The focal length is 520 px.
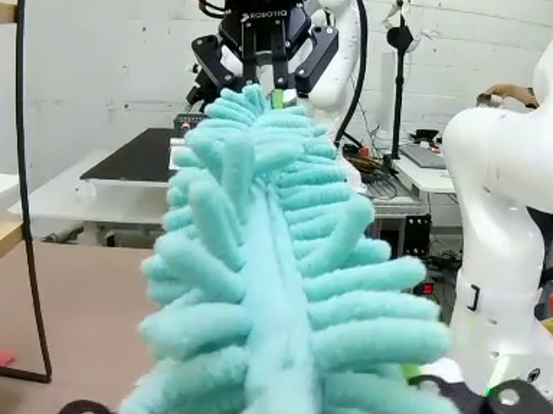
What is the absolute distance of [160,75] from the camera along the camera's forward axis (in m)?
3.207

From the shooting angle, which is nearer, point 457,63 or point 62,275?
point 62,275

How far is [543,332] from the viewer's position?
2.138 feet

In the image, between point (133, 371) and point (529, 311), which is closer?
point (133, 371)

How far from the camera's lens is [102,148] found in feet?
10.770

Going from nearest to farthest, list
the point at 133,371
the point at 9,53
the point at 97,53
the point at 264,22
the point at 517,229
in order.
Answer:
the point at 264,22
the point at 133,371
the point at 517,229
the point at 9,53
the point at 97,53

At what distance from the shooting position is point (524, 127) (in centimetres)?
56.4

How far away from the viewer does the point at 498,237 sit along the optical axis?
61.0 cm

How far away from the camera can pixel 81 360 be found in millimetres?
489

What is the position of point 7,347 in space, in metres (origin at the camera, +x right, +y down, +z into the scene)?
(-0.280, 0.152, 0.487)

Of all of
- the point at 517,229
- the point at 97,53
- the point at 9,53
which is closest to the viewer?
the point at 517,229

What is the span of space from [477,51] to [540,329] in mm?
3125

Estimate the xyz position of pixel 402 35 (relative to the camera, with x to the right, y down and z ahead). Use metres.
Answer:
(0.526, -0.705, 2.040)

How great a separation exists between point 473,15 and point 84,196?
2.874 meters

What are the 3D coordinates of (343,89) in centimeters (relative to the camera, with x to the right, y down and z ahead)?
(21.3, -36.9, 161.4)

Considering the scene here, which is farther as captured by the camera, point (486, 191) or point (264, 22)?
point (486, 191)

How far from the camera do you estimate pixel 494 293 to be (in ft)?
2.016

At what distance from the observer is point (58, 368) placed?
1.535ft

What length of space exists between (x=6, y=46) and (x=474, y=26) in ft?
9.847

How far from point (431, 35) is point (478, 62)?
0.404 m

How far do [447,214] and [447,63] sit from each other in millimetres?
1026

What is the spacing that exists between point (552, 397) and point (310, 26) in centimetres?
59.7

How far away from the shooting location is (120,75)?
3.178m
